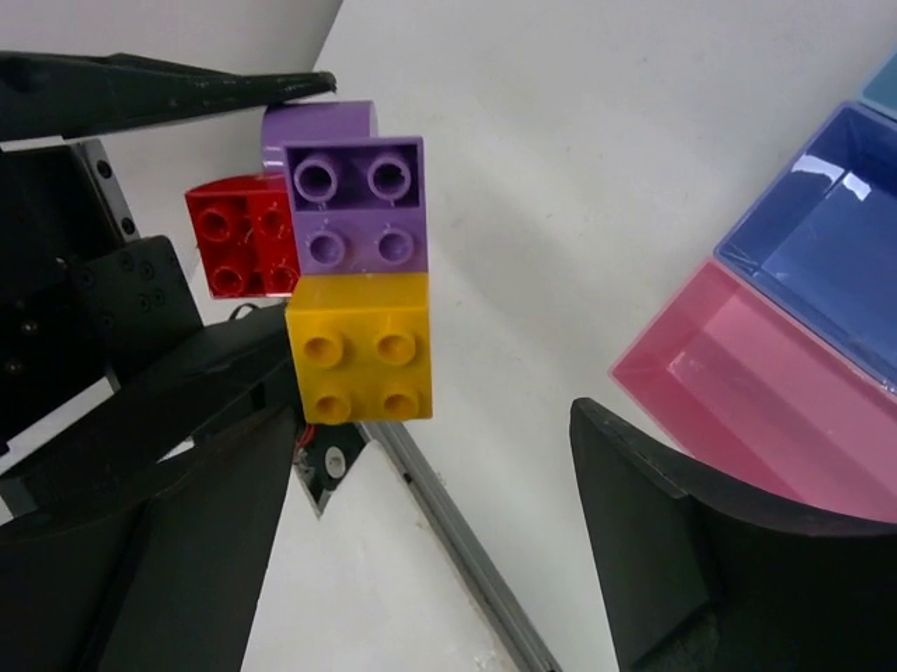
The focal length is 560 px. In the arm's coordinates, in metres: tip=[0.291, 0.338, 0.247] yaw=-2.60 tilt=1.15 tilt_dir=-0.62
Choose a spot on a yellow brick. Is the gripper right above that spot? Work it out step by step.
Yellow brick: pixel (359, 328)
Spot straight below the gripper: (665, 405)
Gap right in the picture ≈ 0.008 m, after correcting for the viewing angle (in raw pixels, the point is left of the landing spot)
Gap up in the picture ≈ 0.019 m
Picture right, in the arm's axes = (cos(yaw), sin(yaw)) = (cos(-2.60), sin(-2.60)) = (-0.857, -0.516)
Picture up, in the arm's axes = (-sin(yaw), cos(yaw)) = (0.516, -0.857)
Move = gap right · picture right + gap up · picture up = 0.008 · (-0.857, -0.516) + 0.019 · (0.516, -0.857) = (0.003, -0.020) m
New position = tip + move = (0.291, 0.338) + (0.003, -0.020) = (0.294, 0.318) m
Distance to move = √(0.003² + (-0.020)²) = 0.02022 m
Lined up (within 0.02 m)? 0.02022 ≥ 0.02, so no
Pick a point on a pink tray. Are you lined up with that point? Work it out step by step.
Pink tray: pixel (749, 391)
Spot straight below the gripper: (665, 405)
Gap right in the picture ≈ 0.027 m
Gap up in the picture ≈ 0.007 m
Picture right, in the arm's axes = (cos(yaw), sin(yaw)) = (cos(-2.60), sin(-2.60)) = (-0.857, -0.516)
Picture up, in the arm's axes = (-sin(yaw), cos(yaw)) = (0.516, -0.857)
Move = gap right · picture right + gap up · picture up = 0.027 · (-0.857, -0.516) + 0.007 · (0.516, -0.857) = (-0.020, -0.020) m
New position = tip + move = (0.291, 0.338) + (-0.020, -0.020) = (0.271, 0.318) m
Distance to move = √((-0.020)² + (-0.020)²) = 0.028 m
Lined up (within 0.02 m)? 0.028 ≥ 0.02, so no
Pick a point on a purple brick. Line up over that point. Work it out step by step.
Purple brick: pixel (356, 189)
Spot straight below the gripper: (665, 405)
Gap right in the picture ≈ 0.005 m, after correcting for the viewing angle (in raw pixels, the point is left of the landing spot)
Gap up in the picture ≈ 0.052 m
Picture right, in the arm's axes = (cos(yaw), sin(yaw)) = (cos(-2.60), sin(-2.60)) = (-0.857, -0.516)
Picture up, in the arm's axes = (-sin(yaw), cos(yaw)) = (0.516, -0.857)
Move = gap right · picture right + gap up · picture up = 0.005 · (-0.857, -0.516) + 0.052 · (0.516, -0.857) = (0.023, -0.047) m
New position = tip + move = (0.291, 0.338) + (0.023, -0.047) = (0.314, 0.291) m
Distance to move = √(0.023² + (-0.047)²) = 0.052 m
Lined up already (within 0.02 m)? 0.052 ≥ 0.02, so no
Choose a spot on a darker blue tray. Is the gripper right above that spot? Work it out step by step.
Darker blue tray: pixel (815, 244)
Spot straight below the gripper: (665, 405)
Gap right in the picture ≈ 0.064 m
Gap up in the picture ≈ 0.078 m
Picture right, in the arm's axes = (cos(yaw), sin(yaw)) = (cos(-2.60), sin(-2.60)) = (-0.857, -0.516)
Picture up, in the arm's axes = (-sin(yaw), cos(yaw)) = (0.516, -0.857)
Move = gap right · picture right + gap up · picture up = 0.064 · (-0.857, -0.516) + 0.078 · (0.516, -0.857) = (-0.015, -0.100) m
New position = tip + move = (0.291, 0.338) + (-0.015, -0.100) = (0.276, 0.238) m
Distance to move = √((-0.015)² + (-0.100)²) = 0.101 m
Lined up (within 0.02 m)? 0.101 ≥ 0.02, so no
